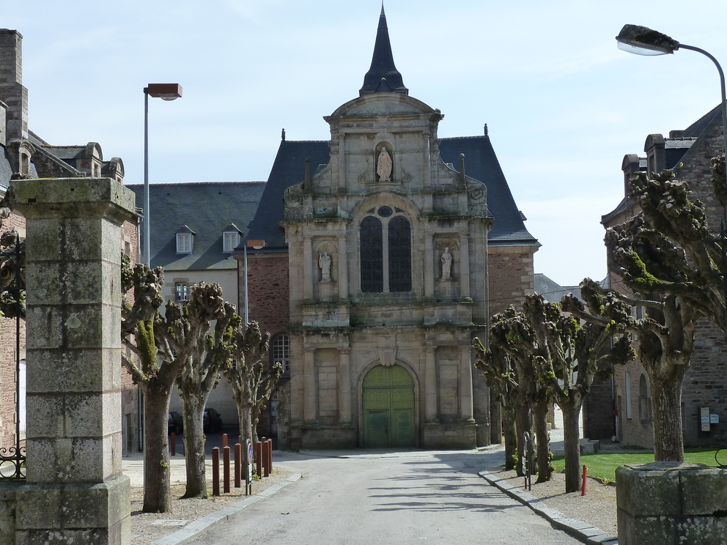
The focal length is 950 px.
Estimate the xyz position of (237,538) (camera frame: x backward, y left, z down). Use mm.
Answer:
(-11718, 1567, 3302)

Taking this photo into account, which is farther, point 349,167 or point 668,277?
point 349,167

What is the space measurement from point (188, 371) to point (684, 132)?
24.8 m

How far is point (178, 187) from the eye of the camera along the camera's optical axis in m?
49.8

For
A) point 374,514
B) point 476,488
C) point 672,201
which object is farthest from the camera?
point 476,488

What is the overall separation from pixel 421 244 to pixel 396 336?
3.68 meters

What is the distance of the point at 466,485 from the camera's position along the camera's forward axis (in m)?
21.0

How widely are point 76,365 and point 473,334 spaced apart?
30.1 metres

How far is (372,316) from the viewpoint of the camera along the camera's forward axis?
36838 millimetres

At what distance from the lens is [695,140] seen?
28.3 m

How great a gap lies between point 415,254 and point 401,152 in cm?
397

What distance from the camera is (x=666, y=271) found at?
1107 centimetres

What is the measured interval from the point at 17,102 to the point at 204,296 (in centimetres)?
1488

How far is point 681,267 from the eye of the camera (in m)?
10.7

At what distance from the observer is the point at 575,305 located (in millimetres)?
13965

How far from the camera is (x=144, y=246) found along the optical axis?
53.2 feet

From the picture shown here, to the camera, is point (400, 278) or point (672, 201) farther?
point (400, 278)

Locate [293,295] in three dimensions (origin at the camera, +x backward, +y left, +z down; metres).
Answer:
(-36.56, 2.69, 0.89)

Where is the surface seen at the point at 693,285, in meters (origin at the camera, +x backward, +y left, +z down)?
(-10.54, -3.63, 0.14)

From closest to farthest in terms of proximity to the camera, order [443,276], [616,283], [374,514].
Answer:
[374,514] → [616,283] → [443,276]

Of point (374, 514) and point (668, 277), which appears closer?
point (668, 277)

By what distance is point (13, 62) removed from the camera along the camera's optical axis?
2787cm

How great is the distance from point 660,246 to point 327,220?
2578 centimetres
